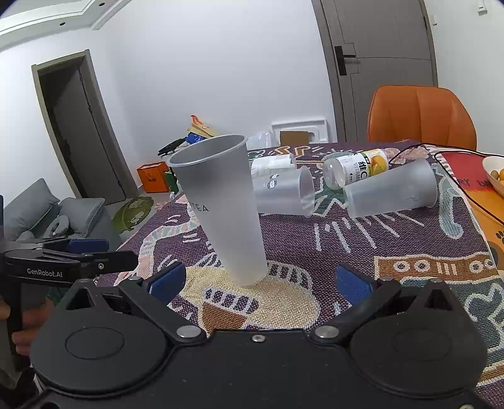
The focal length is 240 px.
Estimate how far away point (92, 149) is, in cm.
237.4
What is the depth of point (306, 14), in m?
1.28
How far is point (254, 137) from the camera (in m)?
1.87
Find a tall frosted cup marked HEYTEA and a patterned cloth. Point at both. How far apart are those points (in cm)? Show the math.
Tall frosted cup marked HEYTEA: pixel (212, 169), depth ≈ 20.3 cm
Patterned cloth: pixel (420, 244), depth ≈ 27.2 cm
Difference across the image ≈ 28.4 cm
Depth difference = 27.2 − 20.3 = 6.9 cm
Distance = √(difference across the image² + depth difference²) = √(28.4² + 6.9²) = 29.2 cm
